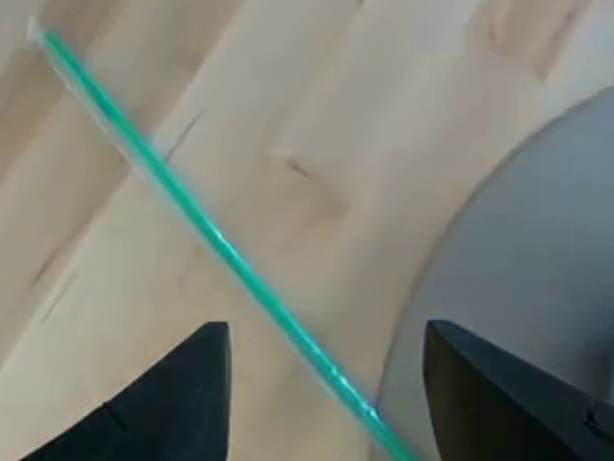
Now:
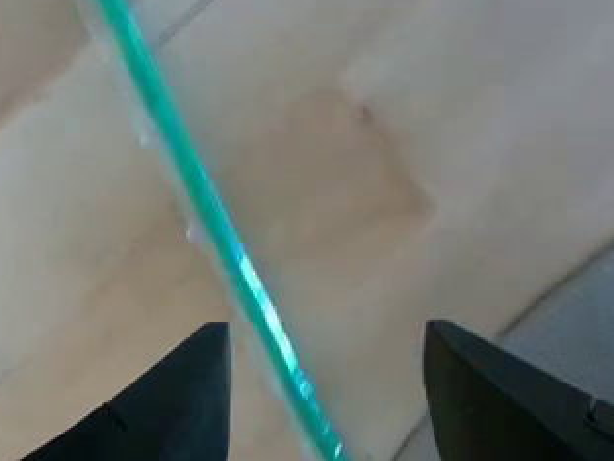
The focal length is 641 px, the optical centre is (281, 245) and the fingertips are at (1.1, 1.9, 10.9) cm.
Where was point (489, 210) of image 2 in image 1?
[383, 198]
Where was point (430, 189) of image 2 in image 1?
[344, 195]
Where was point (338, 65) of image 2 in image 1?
[270, 141]
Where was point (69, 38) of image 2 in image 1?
[119, 173]
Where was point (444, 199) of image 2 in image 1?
[353, 198]
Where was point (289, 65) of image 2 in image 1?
[243, 148]
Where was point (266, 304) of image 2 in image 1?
[269, 290]
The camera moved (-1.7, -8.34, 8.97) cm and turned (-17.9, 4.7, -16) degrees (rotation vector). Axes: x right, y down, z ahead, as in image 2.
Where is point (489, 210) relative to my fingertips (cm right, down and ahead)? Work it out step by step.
In image 1: (383, 198)
Lens distortion: small
Without the rotation = (383, 198) rotated by (17.9, -4.7, 16) degrees = (374, 15)
Parallax in y = 15 - 210 = -195 px
Pixels from centre = 15 - 245 = -230 px
Depth = (focal length * move down - pixels from centre * move ahead) / parallax = (641 * (-8.34) - (-230) * 8.97) / (-195) = (-5345.94 - (-2063.1)) / (-195) = -3282.84 / (-195) = 16.8 cm
Right of the camera = (x - centre x) * depth / focal length = (489 - 281) * 16.8 / 641 = 5.5 cm
Down from the camera = (y - centre y) * depth / focal length = (210 - 245) * 16.8 / 641 = -0.9 cm
From the fingertips = (right, down, depth) - fingertips = (5.5, -0.9, 16.8) - (1.1, 1.9, 10.9) = (4.4, -2.8, 5.9) cm
Is that point where the fingertips would close? no
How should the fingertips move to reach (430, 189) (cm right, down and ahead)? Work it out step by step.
In image 1: (344, 195)
Lens distortion: small
Without the rotation = (344, 195) rotated by (17.9, -4.7, 16) degrees = (335, -1)
Parallax in y = -1 - 189 = -190 px
Pixels from centre = -1 - 245 = -246 px
Depth = (focal length * move down - pixels from centre * move ahead) / parallax = (641 * (-8.34) - (-246) * 8.97) / (-190) = (-5345.94 - (-2206.62)) / (-190) = -3139.32 / (-190) = 16.5 cm
Right of the camera = (x - centre x) * depth / focal length = (430 - 281) * 16.5 / 641 = 3.8 cm
Down from the camera = (y - centre y) * depth / focal length = (189 - 245) * 16.5 / 641 = -1.4 cm
From the fingertips = (right, down, depth) - fingertips = (3.8, -1.4, 16.5) - (1.1, 1.9, 10.9) = (2.7, -3.3, 5.6) cm
Is that point where the fingertips would close? no
